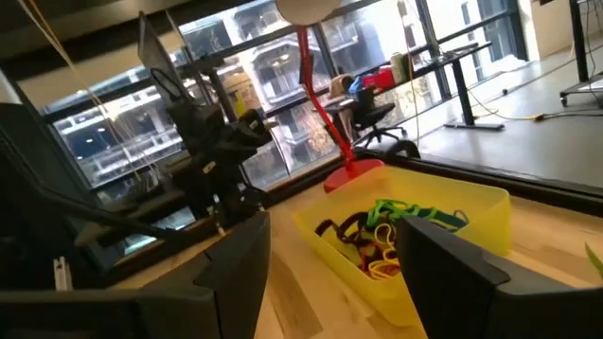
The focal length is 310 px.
Could you estimate how far the spot at (x=427, y=130) is from the camera?
Answer: About 366cm
Which is closer to the camera if you compare the spot at (x=313, y=262) and the spot at (x=282, y=151)?
Answer: The spot at (x=313, y=262)
the depth at the spot at (x=358, y=35)?
Answer: About 363cm
which is deeper the spot at (x=280, y=43) or the spot at (x=26, y=78)
Answer: The spot at (x=280, y=43)
Looking at this photo, what's the depth of the spot at (x=336, y=205)?
Answer: About 53cm
Between the spot at (x=336, y=205) and the spot at (x=26, y=78), what's the distance?
Answer: About 317cm
Measure the spot at (x=280, y=43) to the spot at (x=358, y=35), straight line.
Answer: About 96cm
